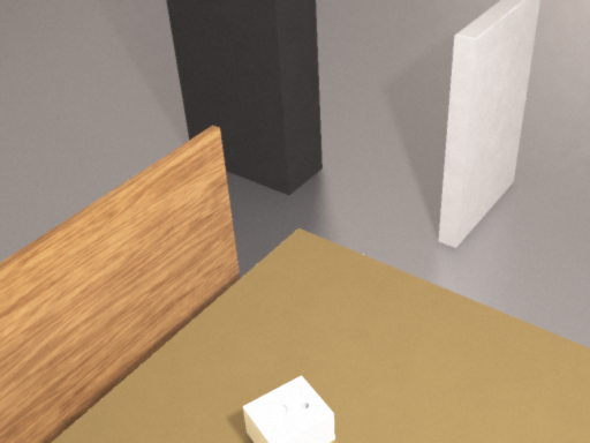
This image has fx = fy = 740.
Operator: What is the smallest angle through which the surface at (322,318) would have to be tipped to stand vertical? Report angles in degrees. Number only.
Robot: 90
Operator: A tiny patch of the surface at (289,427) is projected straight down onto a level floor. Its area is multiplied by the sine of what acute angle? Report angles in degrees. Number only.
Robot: 90
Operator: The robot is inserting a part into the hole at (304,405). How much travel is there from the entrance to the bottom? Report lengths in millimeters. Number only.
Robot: 15
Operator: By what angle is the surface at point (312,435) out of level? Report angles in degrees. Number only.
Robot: 90
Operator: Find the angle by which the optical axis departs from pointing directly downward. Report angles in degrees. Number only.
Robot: 53
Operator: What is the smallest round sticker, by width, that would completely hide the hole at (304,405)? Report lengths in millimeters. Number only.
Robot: 15
